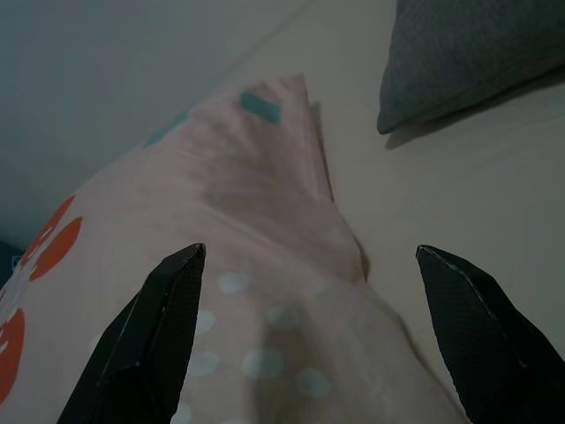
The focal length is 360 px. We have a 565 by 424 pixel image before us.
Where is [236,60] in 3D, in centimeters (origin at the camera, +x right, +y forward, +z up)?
(-10.8, 88.0, 37.2)

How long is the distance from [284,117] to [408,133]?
0.13m

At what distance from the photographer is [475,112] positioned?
28.6cm

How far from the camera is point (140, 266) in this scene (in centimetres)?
18.7

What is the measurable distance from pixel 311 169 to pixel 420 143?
0.10 m

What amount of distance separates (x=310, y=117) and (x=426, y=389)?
0.32 metres

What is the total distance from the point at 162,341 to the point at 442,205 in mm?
233

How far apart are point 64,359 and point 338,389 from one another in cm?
12.5

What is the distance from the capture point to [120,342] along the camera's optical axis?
7.0 centimetres

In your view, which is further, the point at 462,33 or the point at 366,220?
the point at 366,220

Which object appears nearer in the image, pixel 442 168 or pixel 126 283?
pixel 126 283

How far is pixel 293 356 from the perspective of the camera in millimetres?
152

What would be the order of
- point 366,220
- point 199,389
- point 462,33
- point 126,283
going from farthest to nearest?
1. point 366,220
2. point 462,33
3. point 126,283
4. point 199,389

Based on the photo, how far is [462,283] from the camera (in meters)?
0.09

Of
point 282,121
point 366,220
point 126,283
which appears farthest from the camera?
point 282,121

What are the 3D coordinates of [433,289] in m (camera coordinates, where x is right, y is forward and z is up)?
(0.044, 0.104, -0.022)

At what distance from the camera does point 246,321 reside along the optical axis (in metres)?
0.16

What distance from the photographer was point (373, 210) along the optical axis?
0.966 ft

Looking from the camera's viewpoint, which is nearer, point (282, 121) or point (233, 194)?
point (233, 194)

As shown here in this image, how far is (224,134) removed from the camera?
31.4 centimetres

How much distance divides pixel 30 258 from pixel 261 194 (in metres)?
0.17

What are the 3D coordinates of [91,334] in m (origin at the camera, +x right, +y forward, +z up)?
(-0.088, 0.168, -0.057)

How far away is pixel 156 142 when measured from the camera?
296 millimetres
